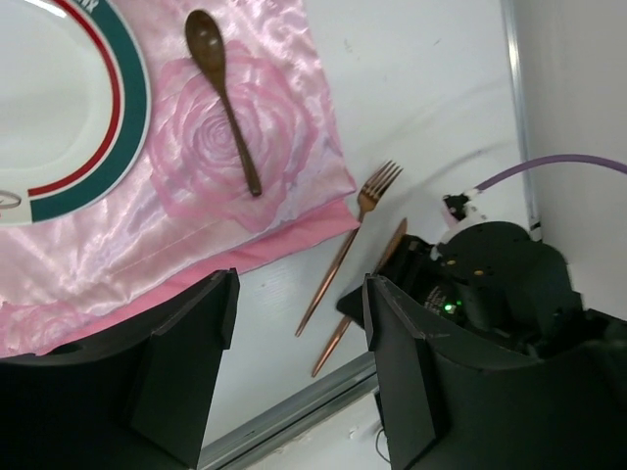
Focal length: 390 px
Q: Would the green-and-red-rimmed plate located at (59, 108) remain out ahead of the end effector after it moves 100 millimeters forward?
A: Yes
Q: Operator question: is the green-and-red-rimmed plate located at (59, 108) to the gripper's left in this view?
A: Yes
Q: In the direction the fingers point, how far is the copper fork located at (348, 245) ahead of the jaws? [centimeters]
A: Close to 18.2 centimeters.
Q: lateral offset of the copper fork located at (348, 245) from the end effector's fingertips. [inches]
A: Roughly 1.7 inches to the right.
